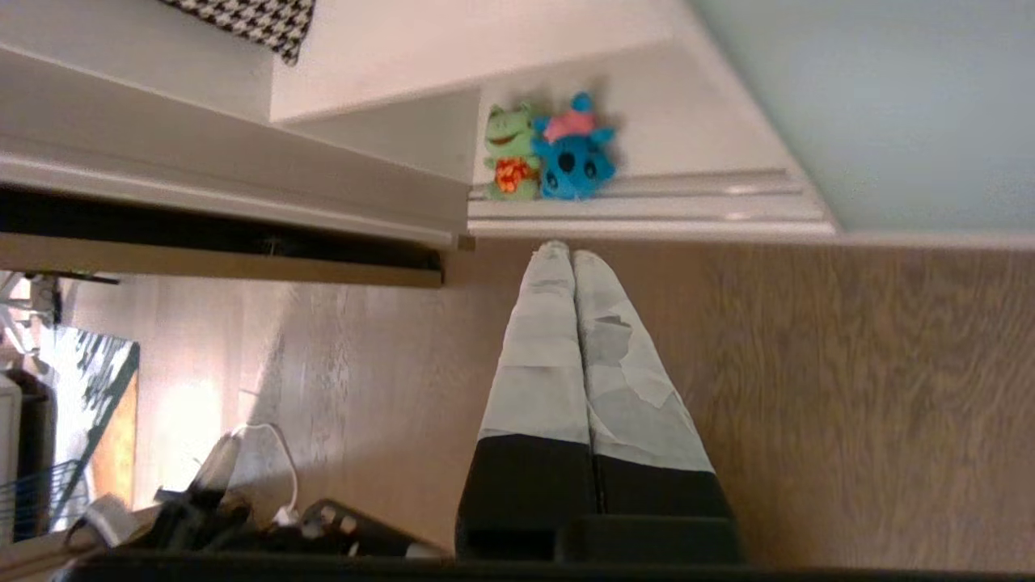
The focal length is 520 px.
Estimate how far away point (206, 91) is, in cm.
68.5
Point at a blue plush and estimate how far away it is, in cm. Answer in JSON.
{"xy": [576, 164], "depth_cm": 87.9}
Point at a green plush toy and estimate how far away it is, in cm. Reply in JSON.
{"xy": [512, 158], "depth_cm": 97.6}
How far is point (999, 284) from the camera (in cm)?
69.4
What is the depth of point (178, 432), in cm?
211.9
